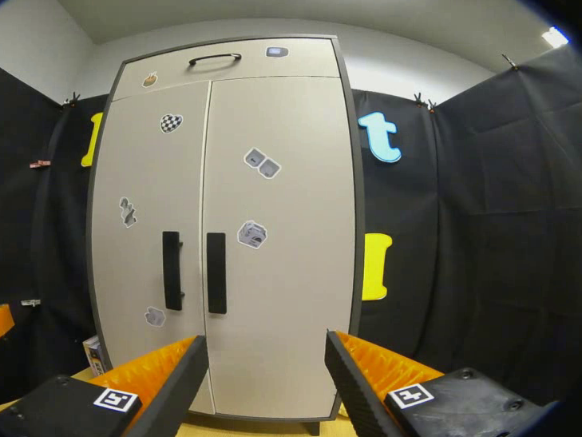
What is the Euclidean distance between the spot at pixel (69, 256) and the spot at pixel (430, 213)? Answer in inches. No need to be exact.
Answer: 63 in.
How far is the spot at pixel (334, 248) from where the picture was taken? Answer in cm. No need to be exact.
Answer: 39 cm.
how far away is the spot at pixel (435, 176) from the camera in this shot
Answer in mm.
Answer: 1069 mm.
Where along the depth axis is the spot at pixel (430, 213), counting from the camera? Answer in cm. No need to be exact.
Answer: 106 cm.
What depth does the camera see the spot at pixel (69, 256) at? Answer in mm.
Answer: 749 mm.
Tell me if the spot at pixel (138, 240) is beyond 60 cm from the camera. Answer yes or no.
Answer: No.
